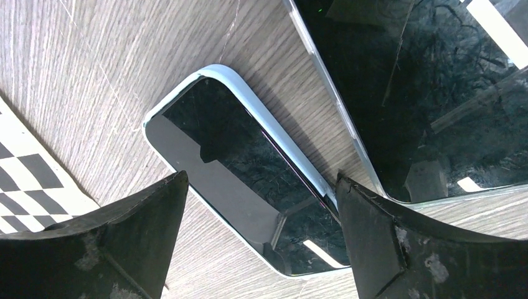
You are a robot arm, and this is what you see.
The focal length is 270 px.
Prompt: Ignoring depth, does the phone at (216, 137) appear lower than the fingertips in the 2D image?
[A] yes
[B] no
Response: [B]

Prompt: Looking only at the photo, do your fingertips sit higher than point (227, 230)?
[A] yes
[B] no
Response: [A]

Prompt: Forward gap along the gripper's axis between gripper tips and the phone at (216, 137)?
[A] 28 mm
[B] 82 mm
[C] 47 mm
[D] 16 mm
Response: [D]

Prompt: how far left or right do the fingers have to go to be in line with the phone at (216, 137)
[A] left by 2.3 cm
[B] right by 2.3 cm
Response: [A]

